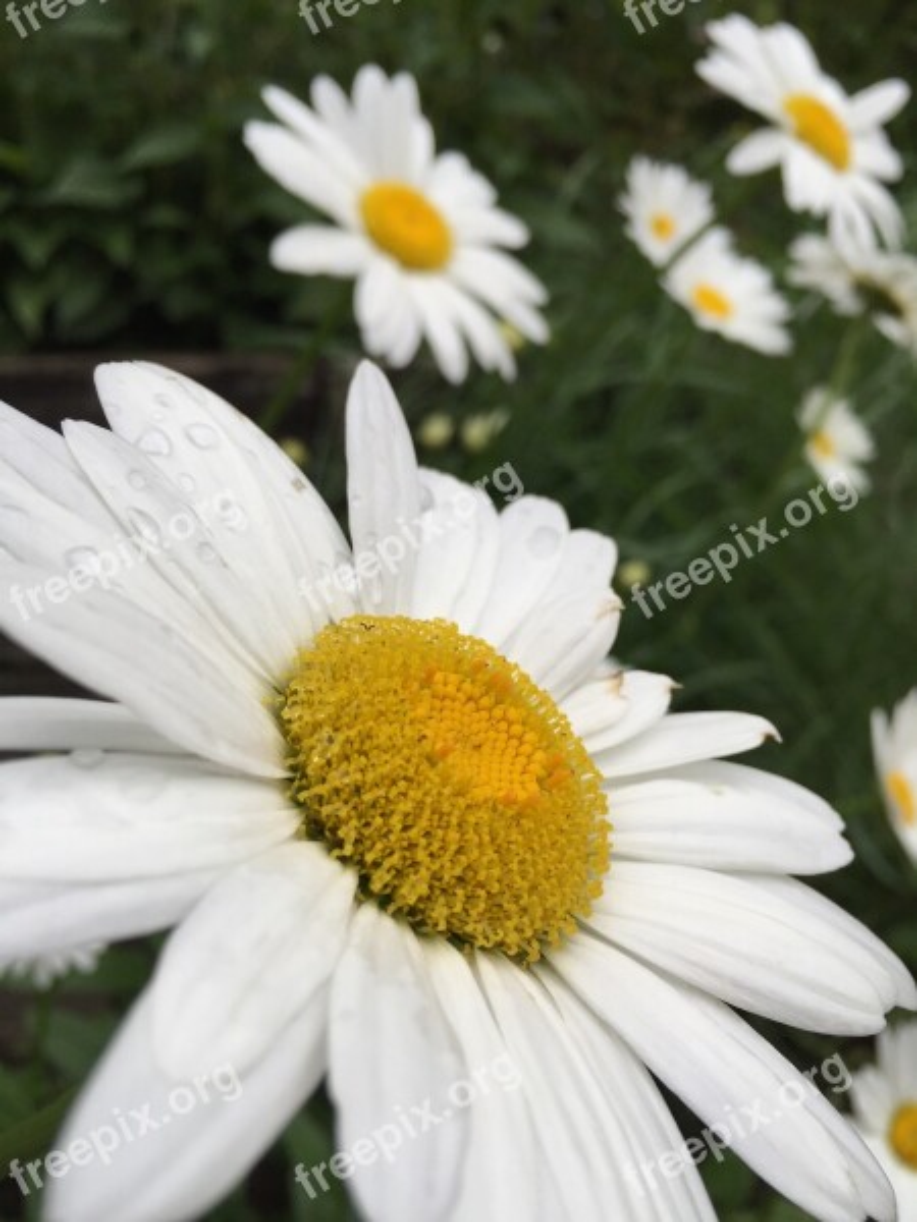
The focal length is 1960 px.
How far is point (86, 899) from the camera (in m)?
0.114
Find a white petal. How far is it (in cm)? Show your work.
Pixel: (744, 948)
Opposite edges: (606, 886), (883, 1005)
Size in pixels = sqrt((883 - 606)^2 + (1005 - 886)^2) = 301 px
Actual size ≈ 2.1 cm
Distance = focal length * actual size / size in pixels = 1960 * 2.1 / 301 = 13.7 cm
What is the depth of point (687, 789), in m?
0.146
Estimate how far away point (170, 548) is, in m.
0.129
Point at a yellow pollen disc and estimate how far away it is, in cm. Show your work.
Pixel: (447, 783)
Opposite edges: (316, 640), (573, 929)
Size in pixels = sqrt((573 - 316)^2 + (929 - 640)^2) = 387 px
Actual size ≈ 2.6 cm
Distance = focal length * actual size / size in pixels = 1960 * 2.6 / 387 = 13.2 cm
